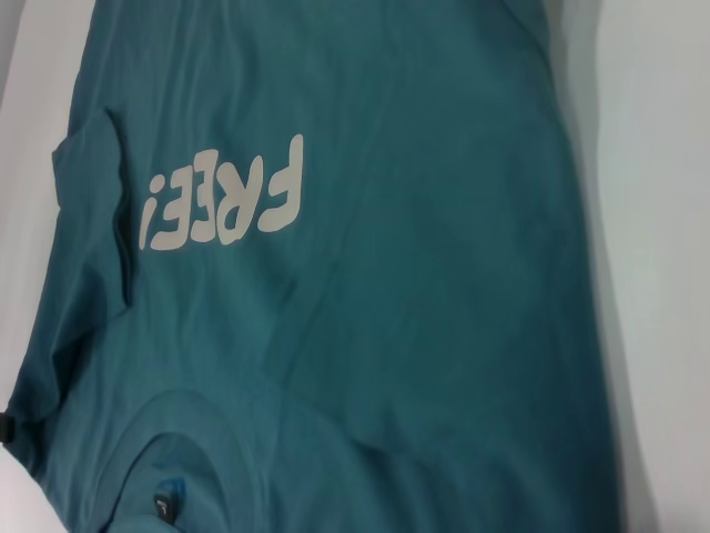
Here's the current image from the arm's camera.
Estimate the distance that separates the spot at (161, 17) and the spot at (587, 198). In m, please.
Estimated: 0.396 m.
What is the distance between the camera and the spot at (313, 87)? In m, please.
Roughly 0.339 m from the viewpoint.
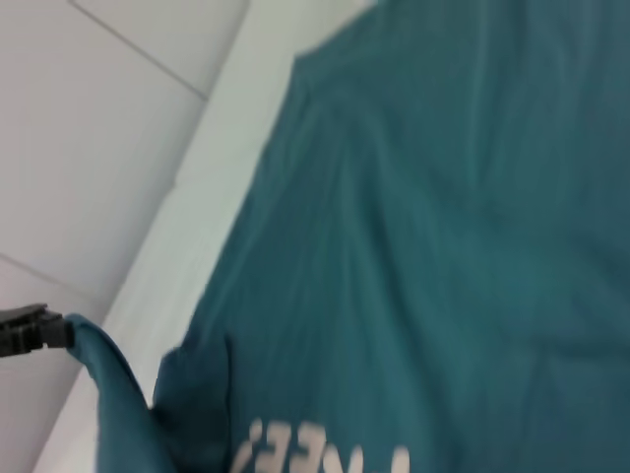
Estimate the distance that separates the spot at (233, 398) and the spot at (377, 181). In m, please.
Estimated: 0.215 m.
What is the distance between the camera and the spot at (28, 256)? In m, please.
Roughly 0.913 m from the viewpoint.
